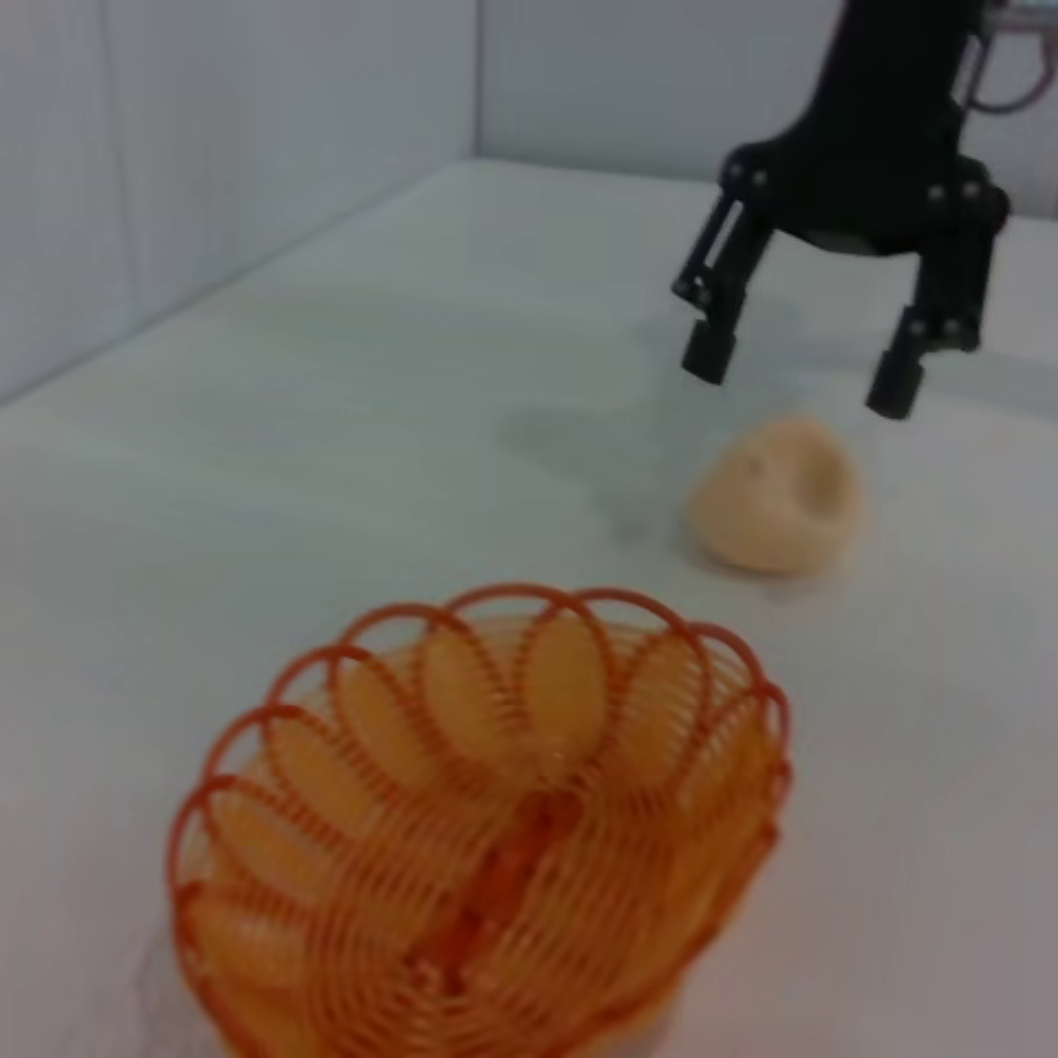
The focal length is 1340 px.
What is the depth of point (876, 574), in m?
0.485
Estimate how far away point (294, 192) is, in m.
0.775
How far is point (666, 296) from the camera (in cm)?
72.4
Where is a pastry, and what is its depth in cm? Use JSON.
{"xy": [772, 497], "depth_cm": 47.3}
